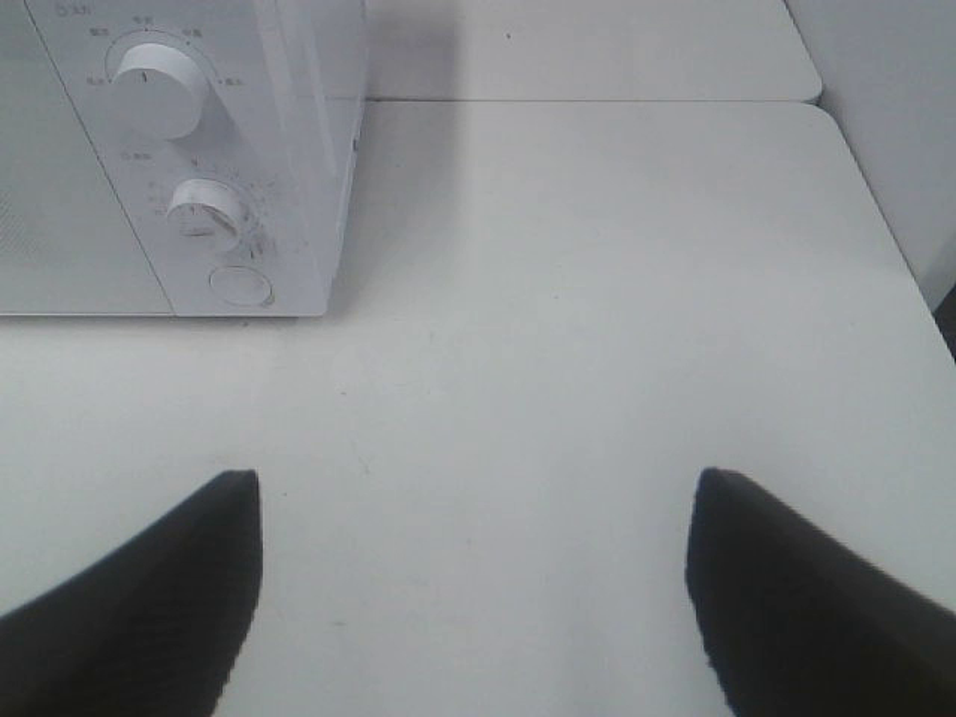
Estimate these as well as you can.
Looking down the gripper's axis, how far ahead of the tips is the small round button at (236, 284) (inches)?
That'd be 12.5 in.
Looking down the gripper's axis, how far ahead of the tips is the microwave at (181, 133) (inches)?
That'd be 9.5 in.
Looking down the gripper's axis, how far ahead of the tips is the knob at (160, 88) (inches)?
That'd be 9.0 in.
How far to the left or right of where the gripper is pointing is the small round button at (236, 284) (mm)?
134 mm to the left, approximately.
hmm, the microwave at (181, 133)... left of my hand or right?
I'd say left.
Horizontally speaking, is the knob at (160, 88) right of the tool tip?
no
